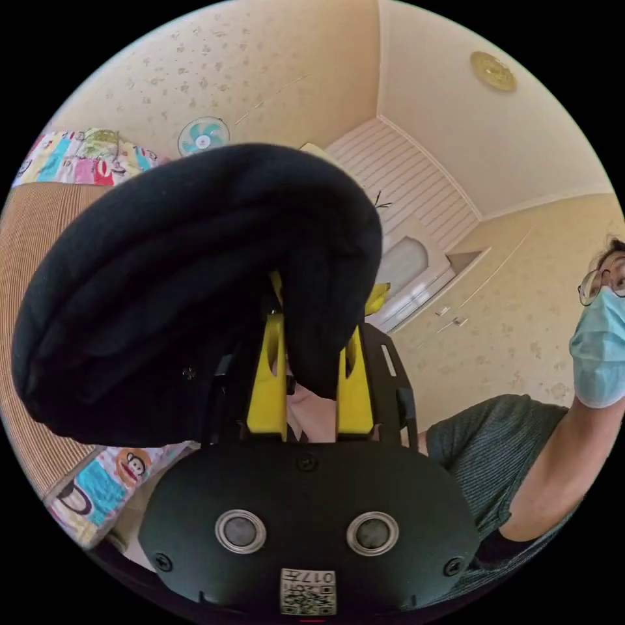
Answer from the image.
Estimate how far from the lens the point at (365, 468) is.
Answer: Roughly 4.3 centimeters.
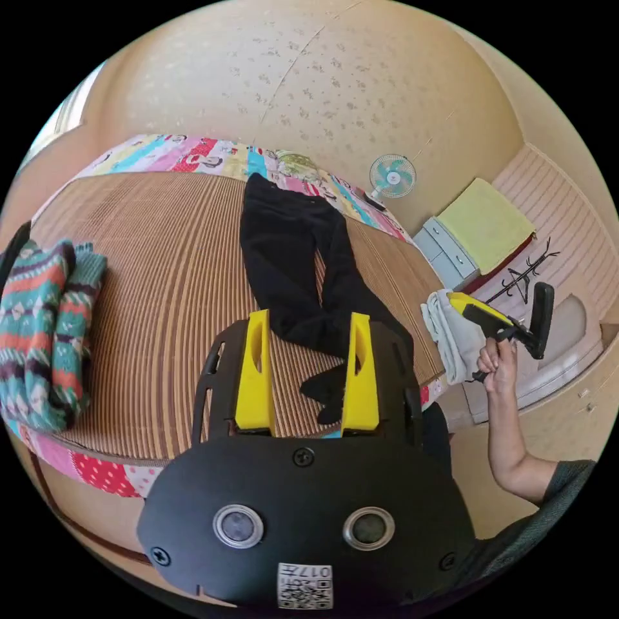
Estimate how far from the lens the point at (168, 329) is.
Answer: Roughly 21.7 centimeters.
